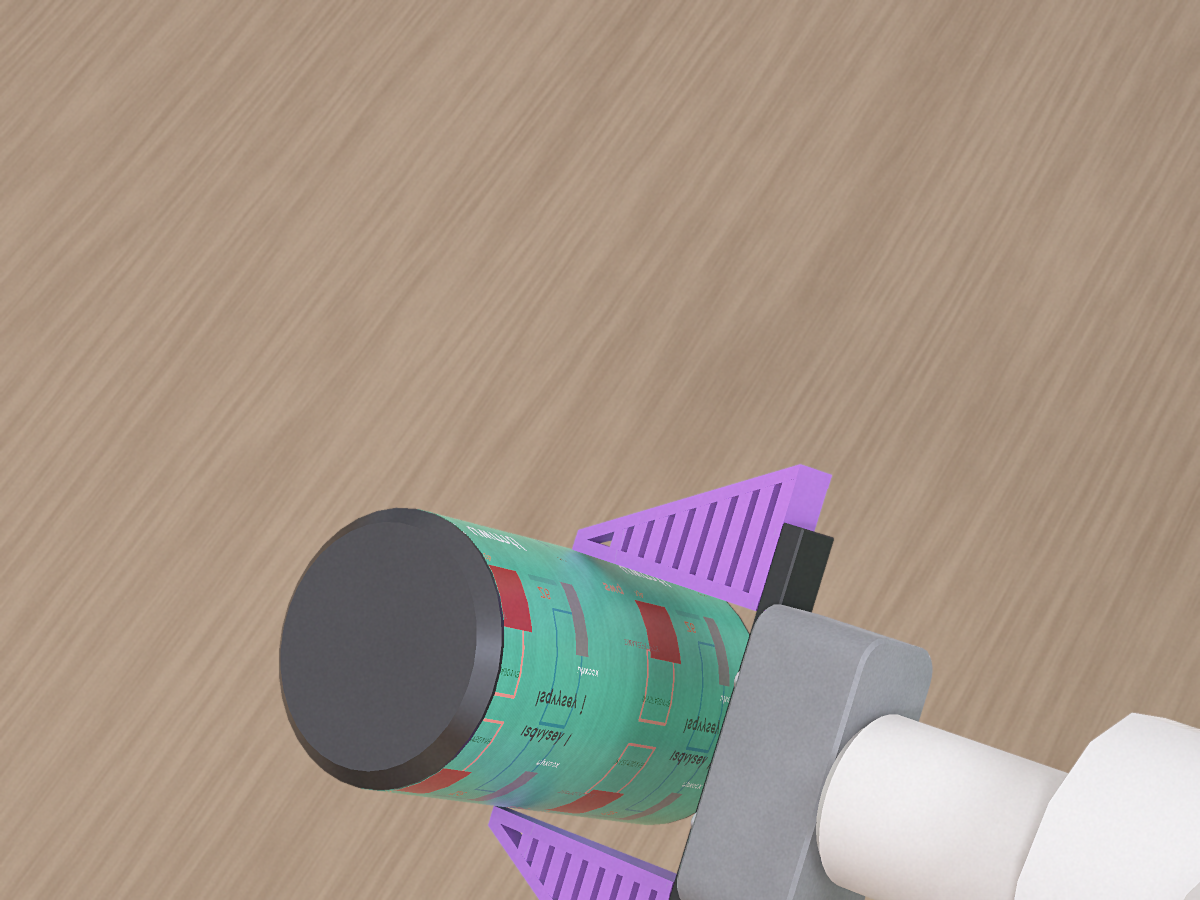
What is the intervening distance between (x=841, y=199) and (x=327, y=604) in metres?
1.718

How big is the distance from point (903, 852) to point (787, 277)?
1696 millimetres

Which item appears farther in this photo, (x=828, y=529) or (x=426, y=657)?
(x=828, y=529)

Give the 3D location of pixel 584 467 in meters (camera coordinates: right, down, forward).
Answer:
(-0.012, 0.013, 2.184)

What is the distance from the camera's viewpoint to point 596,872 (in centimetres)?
68.2

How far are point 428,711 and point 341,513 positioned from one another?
4.995ft

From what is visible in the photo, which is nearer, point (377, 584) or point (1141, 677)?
point (377, 584)

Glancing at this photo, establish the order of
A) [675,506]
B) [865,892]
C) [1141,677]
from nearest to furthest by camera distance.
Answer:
[865,892] → [675,506] → [1141,677]

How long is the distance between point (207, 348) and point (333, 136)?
250 millimetres

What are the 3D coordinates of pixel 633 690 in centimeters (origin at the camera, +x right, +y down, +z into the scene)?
(0.8, 5.8, 68.9)

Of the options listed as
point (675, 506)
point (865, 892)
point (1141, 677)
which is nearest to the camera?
point (865, 892)

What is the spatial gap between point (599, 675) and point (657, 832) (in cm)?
132.1

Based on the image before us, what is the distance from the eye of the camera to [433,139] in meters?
2.409

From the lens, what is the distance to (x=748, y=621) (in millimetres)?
2089

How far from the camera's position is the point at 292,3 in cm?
252.0

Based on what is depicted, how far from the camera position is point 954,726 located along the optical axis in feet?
6.651

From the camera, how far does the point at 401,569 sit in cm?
66.0

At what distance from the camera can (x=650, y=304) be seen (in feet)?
7.499

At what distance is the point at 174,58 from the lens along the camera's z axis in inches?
97.65

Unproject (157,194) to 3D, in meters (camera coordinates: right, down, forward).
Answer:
(-0.368, -0.213, 2.378)

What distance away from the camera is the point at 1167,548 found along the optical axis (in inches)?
83.44

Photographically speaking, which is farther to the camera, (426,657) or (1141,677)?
(1141,677)

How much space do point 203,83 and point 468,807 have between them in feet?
2.533
